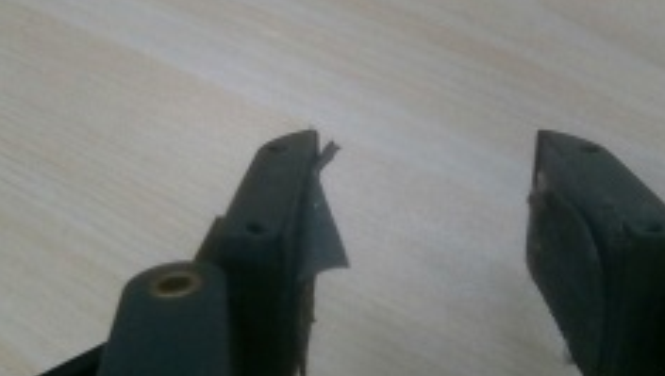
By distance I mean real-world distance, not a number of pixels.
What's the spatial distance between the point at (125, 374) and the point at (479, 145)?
109 millimetres
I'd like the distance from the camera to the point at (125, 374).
57 millimetres
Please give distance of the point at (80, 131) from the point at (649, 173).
147 millimetres
